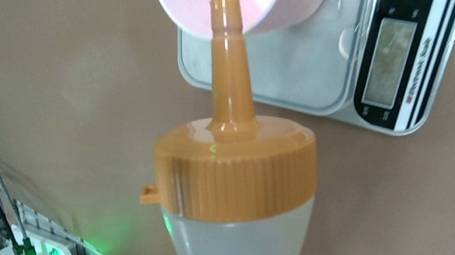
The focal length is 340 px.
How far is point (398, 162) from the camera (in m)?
0.26
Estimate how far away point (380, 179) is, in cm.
27.2
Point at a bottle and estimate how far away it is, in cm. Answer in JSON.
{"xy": [234, 189], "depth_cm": 8.8}
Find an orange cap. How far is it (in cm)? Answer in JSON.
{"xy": [233, 167], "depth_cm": 8.6}
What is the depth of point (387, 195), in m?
0.27
